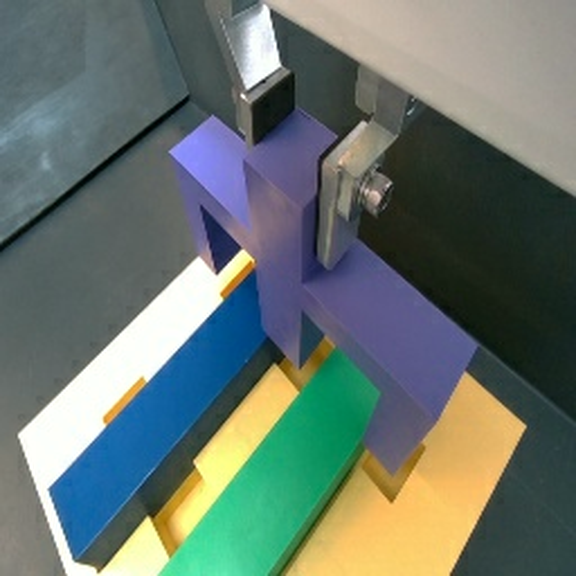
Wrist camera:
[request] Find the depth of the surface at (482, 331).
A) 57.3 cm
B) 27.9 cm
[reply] B
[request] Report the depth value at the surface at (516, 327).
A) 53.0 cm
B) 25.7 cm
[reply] B
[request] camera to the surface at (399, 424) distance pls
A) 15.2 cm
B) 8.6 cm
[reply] A
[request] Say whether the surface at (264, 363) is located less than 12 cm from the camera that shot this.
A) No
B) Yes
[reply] A
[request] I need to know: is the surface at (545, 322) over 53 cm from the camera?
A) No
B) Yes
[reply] A
